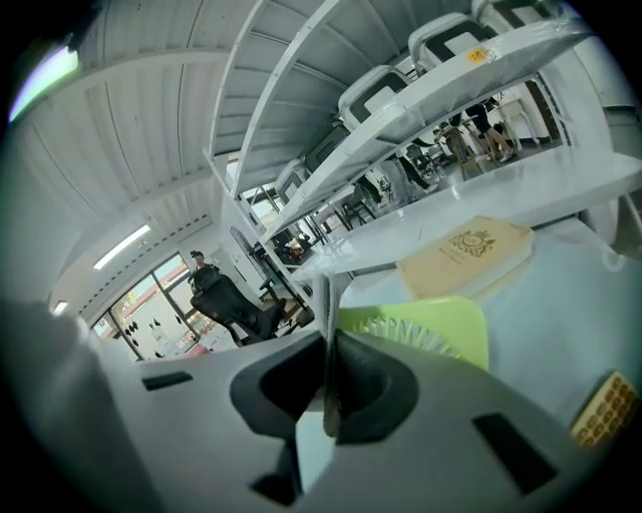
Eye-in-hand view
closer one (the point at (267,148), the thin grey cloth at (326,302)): The thin grey cloth at (326,302).
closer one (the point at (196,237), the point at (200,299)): The point at (200,299).
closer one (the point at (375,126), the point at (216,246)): The point at (375,126).
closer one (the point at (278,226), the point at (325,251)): The point at (278,226).
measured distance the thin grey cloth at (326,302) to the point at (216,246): 435.3 centimeters.
